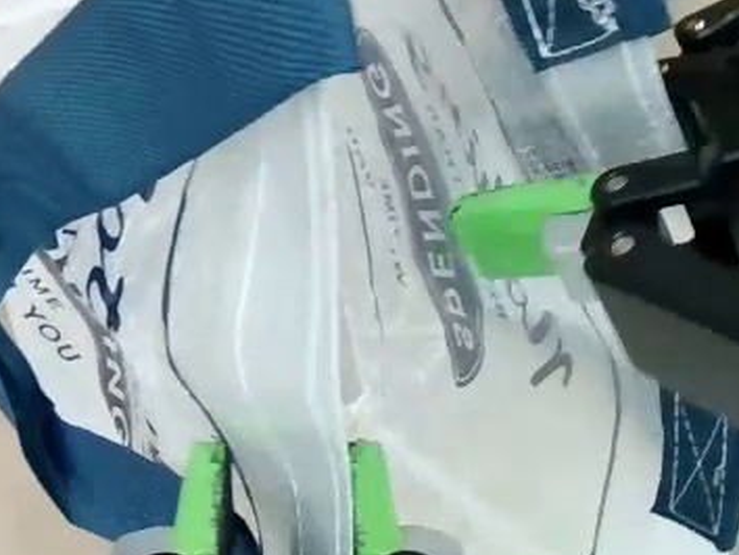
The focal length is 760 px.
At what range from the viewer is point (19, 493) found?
34.9 cm

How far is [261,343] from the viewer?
12.0 cm

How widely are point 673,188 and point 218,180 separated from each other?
0.08m

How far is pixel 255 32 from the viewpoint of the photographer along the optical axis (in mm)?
105

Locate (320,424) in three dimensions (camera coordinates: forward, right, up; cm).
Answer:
(11.5, -0.7, -2.3)

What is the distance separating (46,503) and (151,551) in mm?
299

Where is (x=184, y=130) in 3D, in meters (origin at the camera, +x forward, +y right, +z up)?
(0.120, -0.030, 0.024)

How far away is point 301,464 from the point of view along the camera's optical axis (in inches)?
4.69

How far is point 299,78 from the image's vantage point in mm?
104

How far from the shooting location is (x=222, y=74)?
11.1cm

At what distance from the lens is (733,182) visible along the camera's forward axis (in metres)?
0.13

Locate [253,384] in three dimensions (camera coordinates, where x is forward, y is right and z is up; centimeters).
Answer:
(12.3, -1.9, -1.8)

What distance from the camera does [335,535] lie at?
0.11 meters

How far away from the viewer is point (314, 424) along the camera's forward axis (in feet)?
0.38
